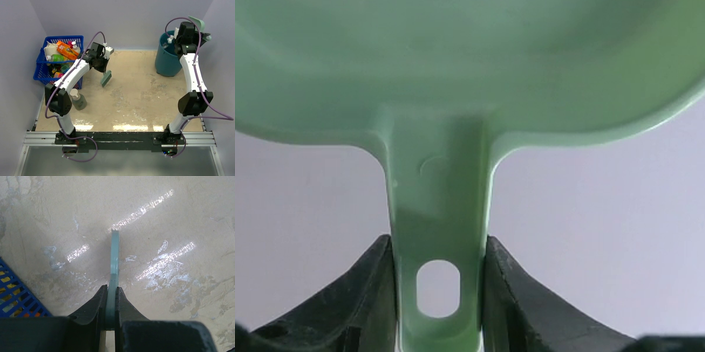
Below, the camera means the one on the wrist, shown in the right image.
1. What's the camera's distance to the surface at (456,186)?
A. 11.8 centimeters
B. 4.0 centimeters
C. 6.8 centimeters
A
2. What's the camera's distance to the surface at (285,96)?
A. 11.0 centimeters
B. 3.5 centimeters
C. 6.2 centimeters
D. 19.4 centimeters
A
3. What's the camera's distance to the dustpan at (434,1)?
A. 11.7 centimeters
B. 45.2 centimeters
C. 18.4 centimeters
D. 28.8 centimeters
A
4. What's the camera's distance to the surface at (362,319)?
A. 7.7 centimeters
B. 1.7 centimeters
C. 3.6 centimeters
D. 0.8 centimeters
A
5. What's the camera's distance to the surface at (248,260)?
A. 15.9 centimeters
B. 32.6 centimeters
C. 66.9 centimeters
B
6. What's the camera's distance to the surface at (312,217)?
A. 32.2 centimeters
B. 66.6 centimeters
A
